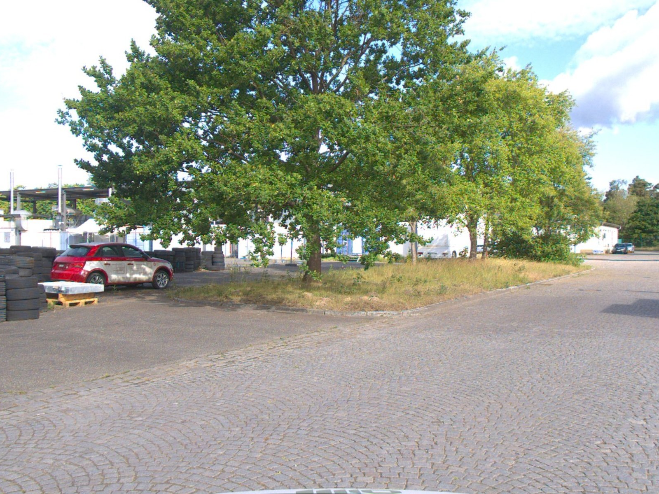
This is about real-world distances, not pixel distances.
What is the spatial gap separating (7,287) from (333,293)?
7563mm

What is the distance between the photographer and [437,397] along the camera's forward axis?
673cm

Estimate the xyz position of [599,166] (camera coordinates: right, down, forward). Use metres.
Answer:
(13.09, -3.74, 32.61)

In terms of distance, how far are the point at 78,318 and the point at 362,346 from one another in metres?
6.39

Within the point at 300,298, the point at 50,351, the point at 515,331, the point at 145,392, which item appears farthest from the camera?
the point at 300,298

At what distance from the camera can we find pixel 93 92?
15.0m

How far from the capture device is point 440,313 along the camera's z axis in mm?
15925

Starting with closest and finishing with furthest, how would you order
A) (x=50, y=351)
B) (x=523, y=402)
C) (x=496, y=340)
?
(x=523, y=402) < (x=50, y=351) < (x=496, y=340)

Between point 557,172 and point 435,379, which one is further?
point 557,172

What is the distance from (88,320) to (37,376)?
535cm

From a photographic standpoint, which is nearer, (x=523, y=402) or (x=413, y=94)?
(x=523, y=402)

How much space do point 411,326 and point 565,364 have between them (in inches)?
190

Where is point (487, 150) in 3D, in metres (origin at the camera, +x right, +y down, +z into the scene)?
(7.23, -4.23, 30.70)

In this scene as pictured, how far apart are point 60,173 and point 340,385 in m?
71.5

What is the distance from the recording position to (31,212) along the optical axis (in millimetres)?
78183

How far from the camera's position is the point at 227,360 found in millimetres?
8958

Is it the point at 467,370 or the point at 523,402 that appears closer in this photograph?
the point at 523,402

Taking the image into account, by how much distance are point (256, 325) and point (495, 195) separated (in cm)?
2076

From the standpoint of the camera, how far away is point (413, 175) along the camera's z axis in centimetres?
1601

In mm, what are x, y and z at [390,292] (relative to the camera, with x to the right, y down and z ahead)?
(1609, 1158, 17736)

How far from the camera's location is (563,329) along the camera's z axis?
12149mm

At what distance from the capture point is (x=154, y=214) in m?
16.5

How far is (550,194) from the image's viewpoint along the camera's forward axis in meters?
37.6
